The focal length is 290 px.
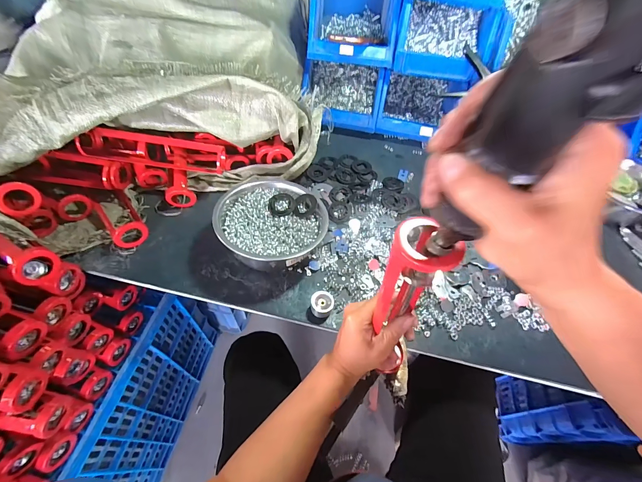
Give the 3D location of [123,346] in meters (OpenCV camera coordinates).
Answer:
(-0.393, 0.210, 0.585)

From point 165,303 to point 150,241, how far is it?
191mm

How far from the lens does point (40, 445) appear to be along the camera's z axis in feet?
1.494

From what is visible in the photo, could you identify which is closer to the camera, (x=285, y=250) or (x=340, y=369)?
(x=340, y=369)

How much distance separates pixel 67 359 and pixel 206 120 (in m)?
0.453

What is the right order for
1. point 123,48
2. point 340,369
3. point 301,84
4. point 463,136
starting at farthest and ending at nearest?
point 301,84 → point 123,48 → point 340,369 → point 463,136

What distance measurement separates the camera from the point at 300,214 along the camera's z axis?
1.744 ft

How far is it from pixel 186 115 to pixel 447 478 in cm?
76.8

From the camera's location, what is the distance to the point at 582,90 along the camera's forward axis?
0.107 m

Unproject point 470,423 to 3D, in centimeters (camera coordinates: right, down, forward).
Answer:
(25.6, 31.2, 50.3)

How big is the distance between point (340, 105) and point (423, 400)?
2.274 feet

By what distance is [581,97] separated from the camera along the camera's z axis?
10.8cm

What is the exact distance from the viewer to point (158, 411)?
72.8 centimetres

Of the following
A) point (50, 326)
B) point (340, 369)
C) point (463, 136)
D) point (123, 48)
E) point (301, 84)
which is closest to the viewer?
point (463, 136)

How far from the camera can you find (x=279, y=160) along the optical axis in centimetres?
61.8

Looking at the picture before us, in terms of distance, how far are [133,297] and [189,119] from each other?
0.386 m

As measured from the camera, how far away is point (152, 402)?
70.0 centimetres

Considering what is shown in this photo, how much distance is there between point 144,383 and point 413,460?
0.565 m

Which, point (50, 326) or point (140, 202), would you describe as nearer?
point (50, 326)

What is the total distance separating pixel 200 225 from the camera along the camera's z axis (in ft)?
1.872

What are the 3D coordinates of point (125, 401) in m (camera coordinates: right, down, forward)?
(-0.390, 0.320, 0.587)

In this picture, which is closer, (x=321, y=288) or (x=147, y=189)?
(x=321, y=288)

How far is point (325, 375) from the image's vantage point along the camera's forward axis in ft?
1.149
